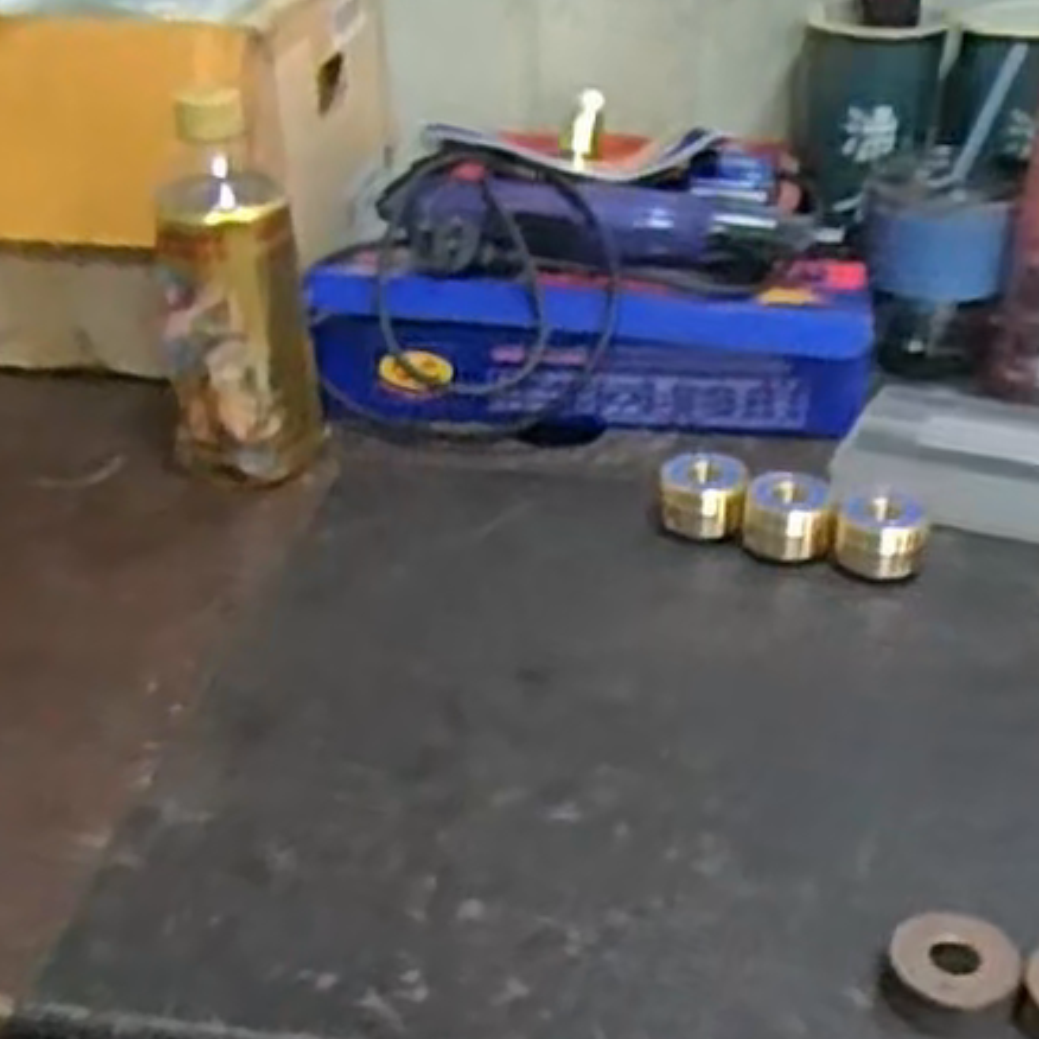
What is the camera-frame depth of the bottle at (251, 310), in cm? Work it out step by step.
Edges: (204, 89), (257, 483)
Actual size parallel to the image plane ≈ 19.1 cm
Apparent size = √((257 - 204)² + (483 - 89)²) = 398 px
Focal length ≈ 1580 px
Distance from the camera = focal length × actual size / apparent size = 1580 × 19.1 / 398 = 75.8 cm
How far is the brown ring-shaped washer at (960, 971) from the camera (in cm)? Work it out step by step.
Edges: (882, 964), (1022, 964)
Actual size parallel to the image plane ≈ 4.5 cm
Apparent size = 1022 - 882 = 140 px
Distance from the camera = focal length × actual size / apparent size = 1580 × 4.5 / 140 = 50.8 cm
